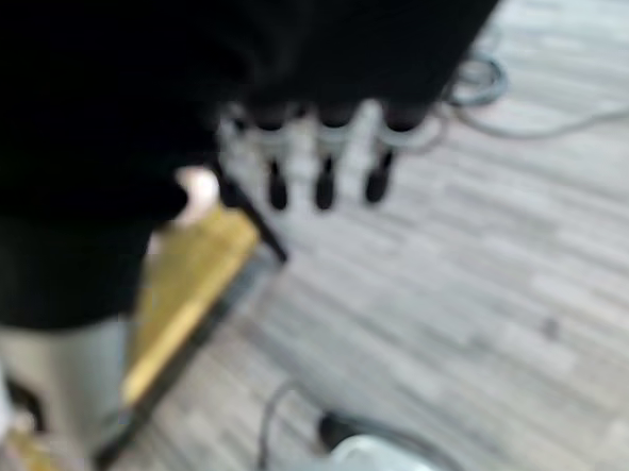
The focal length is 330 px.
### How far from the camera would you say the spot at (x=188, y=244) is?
Roughly 75.8 cm.

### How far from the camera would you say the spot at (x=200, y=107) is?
Roughly 6.6 cm.

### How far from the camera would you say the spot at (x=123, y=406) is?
Roughly 18.9 cm.

